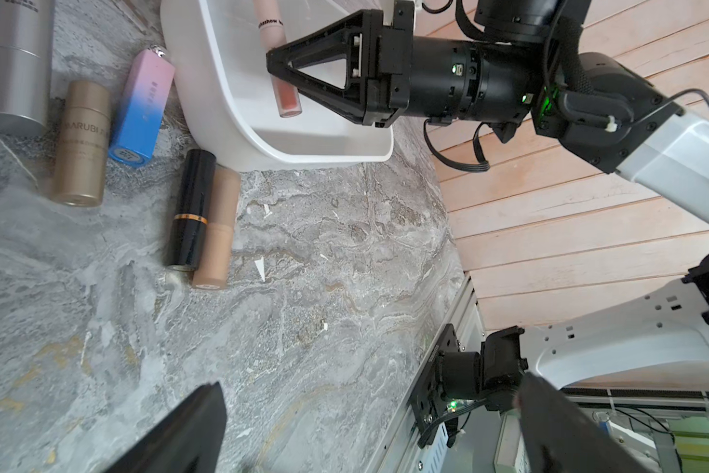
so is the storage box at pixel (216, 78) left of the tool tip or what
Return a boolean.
true
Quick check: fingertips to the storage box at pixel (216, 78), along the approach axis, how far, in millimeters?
The storage box at pixel (216, 78) is 143 millimeters ahead.
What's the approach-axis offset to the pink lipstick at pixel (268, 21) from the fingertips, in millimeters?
205 millimeters more.
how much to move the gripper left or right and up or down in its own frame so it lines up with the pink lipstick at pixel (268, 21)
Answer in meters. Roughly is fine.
The sideways and vertical offset from the gripper's axis to the pink lipstick at pixel (268, 21) is 0.07 meters left and 0.10 meters up.
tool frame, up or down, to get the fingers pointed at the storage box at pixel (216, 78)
For pointing at the storage box at pixel (216, 78), the required vertical shift in the gripper frame is up.
